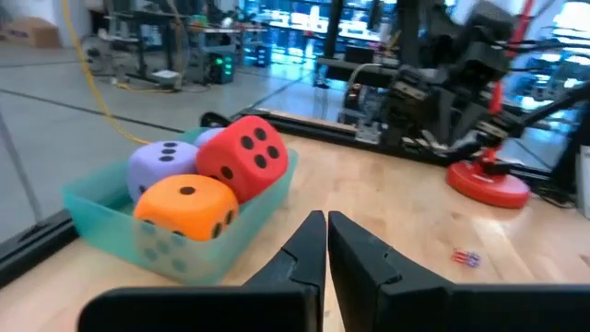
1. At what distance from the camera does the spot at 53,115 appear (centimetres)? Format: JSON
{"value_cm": 265.5}
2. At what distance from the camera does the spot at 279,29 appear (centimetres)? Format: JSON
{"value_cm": 508.0}
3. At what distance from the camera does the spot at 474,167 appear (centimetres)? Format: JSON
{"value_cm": 59.5}
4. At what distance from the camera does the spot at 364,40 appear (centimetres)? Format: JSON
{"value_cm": 104.7}
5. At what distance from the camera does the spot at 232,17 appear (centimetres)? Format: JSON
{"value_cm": 483.0}
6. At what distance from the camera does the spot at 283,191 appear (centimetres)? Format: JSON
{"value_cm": 43.8}
